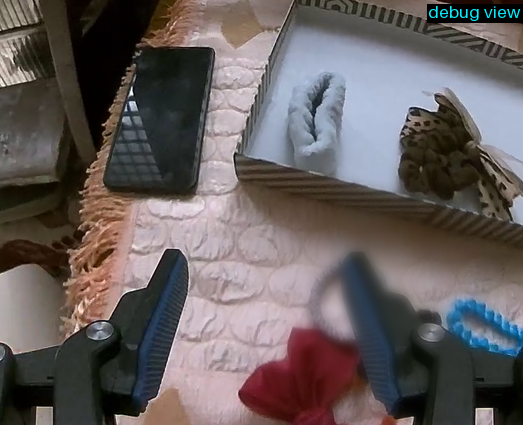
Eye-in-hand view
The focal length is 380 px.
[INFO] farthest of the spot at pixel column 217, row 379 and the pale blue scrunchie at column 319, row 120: the pale blue scrunchie at column 319, row 120
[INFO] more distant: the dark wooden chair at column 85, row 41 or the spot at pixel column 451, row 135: the dark wooden chair at column 85, row 41
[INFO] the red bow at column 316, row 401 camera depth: 0.20 m
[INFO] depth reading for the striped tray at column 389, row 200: 0.25 m
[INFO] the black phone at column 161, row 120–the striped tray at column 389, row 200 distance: 0.19 m
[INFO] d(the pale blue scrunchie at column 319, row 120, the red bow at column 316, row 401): 0.19 m
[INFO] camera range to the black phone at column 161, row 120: 0.30 m
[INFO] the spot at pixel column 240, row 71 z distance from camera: 0.33 m
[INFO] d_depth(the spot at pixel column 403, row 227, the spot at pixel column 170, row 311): 0.16 m
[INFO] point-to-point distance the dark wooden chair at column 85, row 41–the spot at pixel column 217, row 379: 0.39 m
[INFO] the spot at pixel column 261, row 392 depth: 0.19 m
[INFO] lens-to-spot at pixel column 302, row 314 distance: 0.24 m
